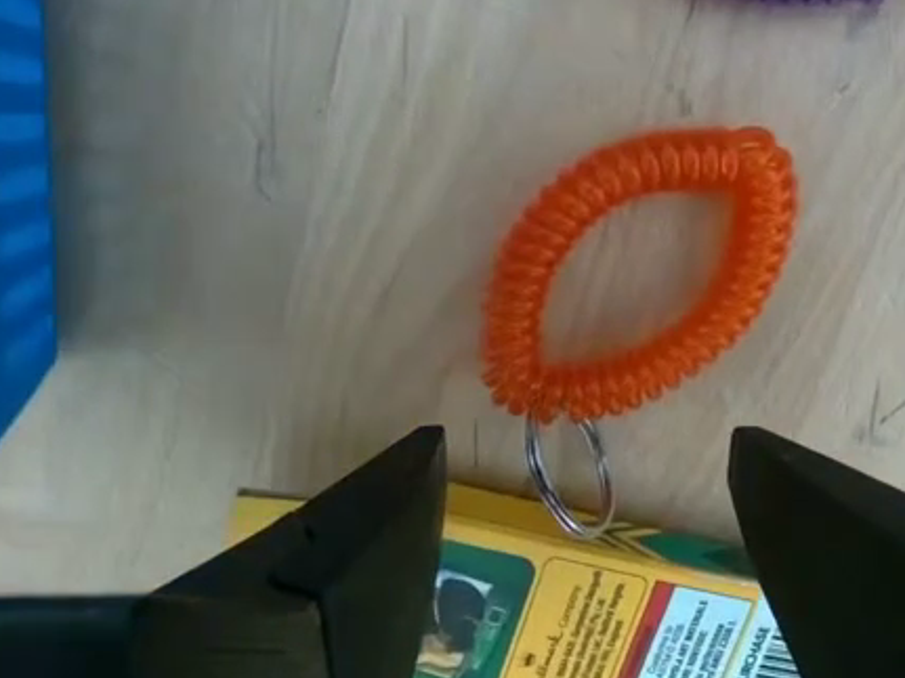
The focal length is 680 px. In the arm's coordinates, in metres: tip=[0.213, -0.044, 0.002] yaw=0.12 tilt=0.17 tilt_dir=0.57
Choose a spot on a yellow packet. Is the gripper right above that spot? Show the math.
Yellow packet: at (565, 588)
Going straight down, the gripper lands at: (580, 427)
Offset right in the image ~ -0.003 m
Offset up in the image ~ -0.029 m
Image right, in the arm's axes = (cos(yaw), sin(yaw)) = (cos(0.12), sin(0.12)) = (0.993, 0.120)
Image up, in the arm's axes = (-sin(yaw), cos(yaw)) = (-0.120, 0.993)
Move = offset right * image right + offset up * image up = -0.003 * (0.993, 0.120) + (-0.029) * (-0.120, 0.993) = (0.001, -0.029) m
Target = tip + move = (0.213, -0.044) + (0.001, -0.029) = (0.214, -0.073) m
Length of the move = sqrt(0.001**2 + (-0.029)**2) = 0.029 m
Lined up (within 0.02 m)? 0.029 >= 0.02, so no
